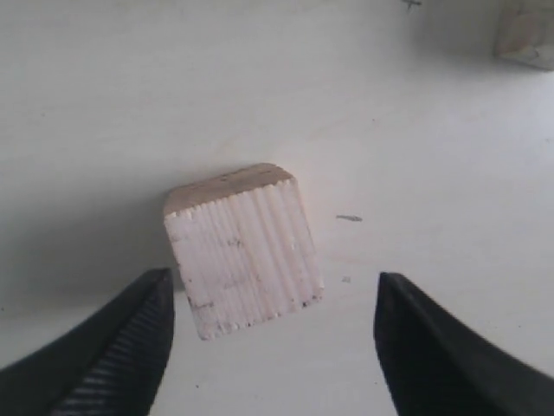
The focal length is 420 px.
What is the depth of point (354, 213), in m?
0.213
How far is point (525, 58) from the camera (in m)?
0.204
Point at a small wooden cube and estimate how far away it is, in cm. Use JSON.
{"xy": [237, 229], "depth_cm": 14.9}
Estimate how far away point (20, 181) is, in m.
0.179
